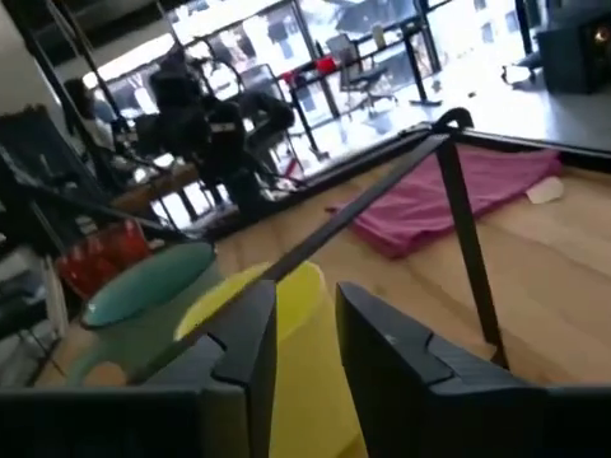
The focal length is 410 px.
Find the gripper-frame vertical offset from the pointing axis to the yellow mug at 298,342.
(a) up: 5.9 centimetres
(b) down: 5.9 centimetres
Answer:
b
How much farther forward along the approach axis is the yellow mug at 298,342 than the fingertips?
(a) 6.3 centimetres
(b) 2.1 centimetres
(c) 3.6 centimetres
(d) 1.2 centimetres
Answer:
a
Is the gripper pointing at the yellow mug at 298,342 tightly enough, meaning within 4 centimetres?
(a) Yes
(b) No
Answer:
b
